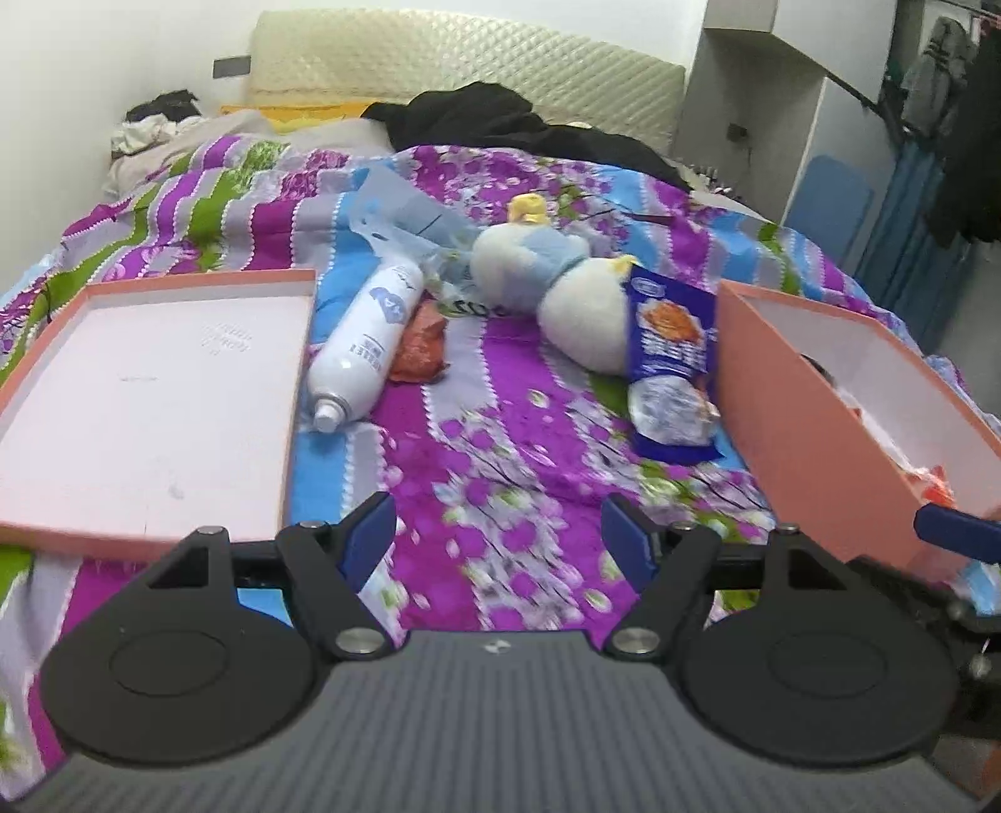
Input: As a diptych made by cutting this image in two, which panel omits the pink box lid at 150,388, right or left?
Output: right
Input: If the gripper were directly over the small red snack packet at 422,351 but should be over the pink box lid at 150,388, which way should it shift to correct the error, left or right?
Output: left
